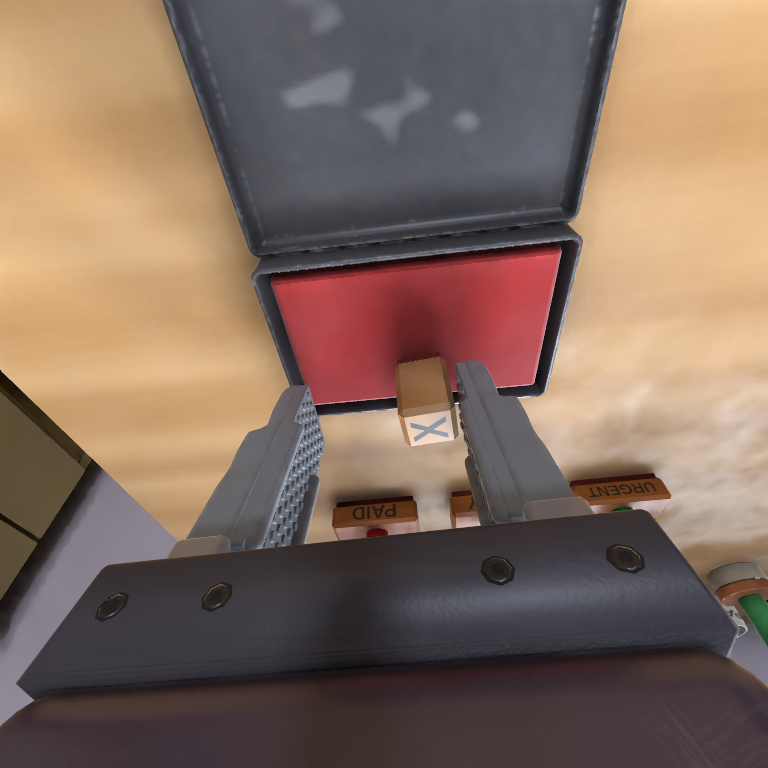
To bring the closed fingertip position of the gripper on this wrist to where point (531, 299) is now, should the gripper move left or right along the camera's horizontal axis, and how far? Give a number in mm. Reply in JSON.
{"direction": "right", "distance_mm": 52}

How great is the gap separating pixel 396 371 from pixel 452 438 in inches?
1.32

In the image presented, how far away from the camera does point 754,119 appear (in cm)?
11.7

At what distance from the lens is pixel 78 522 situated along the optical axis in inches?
27.77

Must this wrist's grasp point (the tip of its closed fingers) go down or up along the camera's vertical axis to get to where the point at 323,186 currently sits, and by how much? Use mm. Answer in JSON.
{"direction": "up", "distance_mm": 71}

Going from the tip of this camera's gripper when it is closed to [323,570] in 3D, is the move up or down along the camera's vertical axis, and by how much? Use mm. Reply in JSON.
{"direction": "down", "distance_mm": 21}

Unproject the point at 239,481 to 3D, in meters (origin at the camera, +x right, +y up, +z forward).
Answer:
(-0.038, -0.025, 0.101)

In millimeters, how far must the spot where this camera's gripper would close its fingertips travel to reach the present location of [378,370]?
16

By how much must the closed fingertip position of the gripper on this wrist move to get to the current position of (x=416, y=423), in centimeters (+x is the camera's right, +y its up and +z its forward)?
(1.0, -0.6, -1.7)

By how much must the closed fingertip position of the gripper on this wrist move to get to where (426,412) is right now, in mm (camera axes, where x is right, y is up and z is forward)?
(14, -2, -20)

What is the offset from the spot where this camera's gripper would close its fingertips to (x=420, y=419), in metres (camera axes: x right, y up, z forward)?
(0.012, -0.004, -0.019)

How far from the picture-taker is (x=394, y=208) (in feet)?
0.422

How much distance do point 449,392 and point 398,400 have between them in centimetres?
1.8

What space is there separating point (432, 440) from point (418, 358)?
34 mm

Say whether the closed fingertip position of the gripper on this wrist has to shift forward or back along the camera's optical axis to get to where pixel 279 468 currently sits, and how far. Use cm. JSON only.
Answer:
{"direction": "back", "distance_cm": 4.8}

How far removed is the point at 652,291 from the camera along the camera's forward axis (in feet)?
0.510

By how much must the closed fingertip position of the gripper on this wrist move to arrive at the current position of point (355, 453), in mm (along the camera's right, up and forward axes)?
(-17, -31, 67)

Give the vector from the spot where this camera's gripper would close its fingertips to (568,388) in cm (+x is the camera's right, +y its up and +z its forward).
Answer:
(9.0, 0.6, 3.7)

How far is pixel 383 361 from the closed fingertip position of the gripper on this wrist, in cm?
1.8

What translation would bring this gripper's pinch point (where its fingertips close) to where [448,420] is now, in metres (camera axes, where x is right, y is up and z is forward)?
(0.022, -0.005, -0.018)
